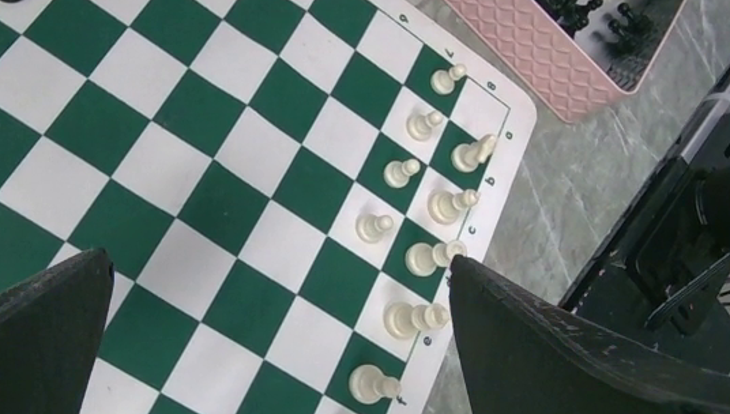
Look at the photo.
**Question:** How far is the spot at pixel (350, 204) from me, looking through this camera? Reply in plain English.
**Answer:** The z-distance from the camera to the spot at pixel (350, 204) is 0.333m.

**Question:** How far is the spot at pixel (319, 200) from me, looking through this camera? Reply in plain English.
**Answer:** The z-distance from the camera to the spot at pixel (319, 200) is 0.324m.

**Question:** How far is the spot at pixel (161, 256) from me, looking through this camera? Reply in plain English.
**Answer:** The z-distance from the camera to the spot at pixel (161, 256) is 0.278m.

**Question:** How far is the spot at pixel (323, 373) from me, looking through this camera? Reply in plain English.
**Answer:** The z-distance from the camera to the spot at pixel (323, 373) is 0.304m.

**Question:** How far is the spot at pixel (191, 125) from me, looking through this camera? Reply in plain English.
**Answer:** The z-distance from the camera to the spot at pixel (191, 125) is 0.299m.

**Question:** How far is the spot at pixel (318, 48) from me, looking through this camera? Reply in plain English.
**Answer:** The z-distance from the camera to the spot at pixel (318, 48) is 0.345m.

